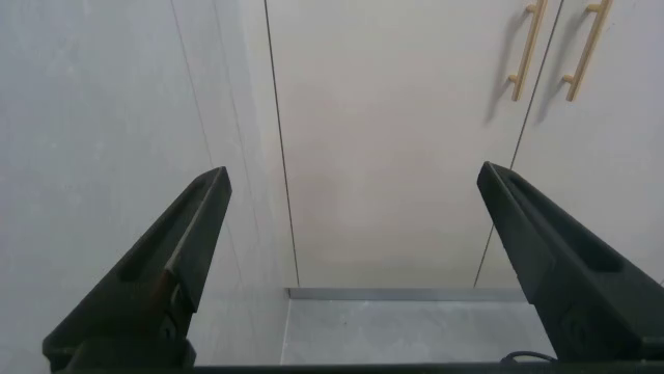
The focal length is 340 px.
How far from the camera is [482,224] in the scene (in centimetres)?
74.0

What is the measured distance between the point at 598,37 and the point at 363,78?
343 mm

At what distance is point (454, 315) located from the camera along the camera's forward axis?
34.82 inches

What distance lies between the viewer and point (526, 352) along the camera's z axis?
79.4 cm

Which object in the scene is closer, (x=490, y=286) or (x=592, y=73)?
(x=592, y=73)

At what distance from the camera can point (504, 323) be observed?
863 millimetres

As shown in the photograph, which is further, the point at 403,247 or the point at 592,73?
the point at 403,247

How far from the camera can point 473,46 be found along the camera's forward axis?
0.500 m

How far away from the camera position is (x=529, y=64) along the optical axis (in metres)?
0.512

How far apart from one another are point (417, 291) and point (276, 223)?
1.473 ft

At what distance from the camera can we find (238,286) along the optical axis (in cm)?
48.3

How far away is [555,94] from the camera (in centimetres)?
55.3

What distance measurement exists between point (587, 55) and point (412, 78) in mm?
259

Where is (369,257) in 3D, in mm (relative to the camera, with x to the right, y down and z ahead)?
(96, 159, 801)

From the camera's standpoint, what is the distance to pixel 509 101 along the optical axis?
0.558 m

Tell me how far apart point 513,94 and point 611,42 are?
6.00 inches

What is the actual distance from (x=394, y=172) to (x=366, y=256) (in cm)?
24.2

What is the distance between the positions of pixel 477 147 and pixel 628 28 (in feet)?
0.873

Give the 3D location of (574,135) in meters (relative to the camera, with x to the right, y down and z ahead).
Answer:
(0.444, -0.098, 0.603)

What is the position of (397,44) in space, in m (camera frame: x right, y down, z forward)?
(0.101, -0.216, 0.498)

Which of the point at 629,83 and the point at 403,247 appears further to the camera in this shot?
the point at 403,247
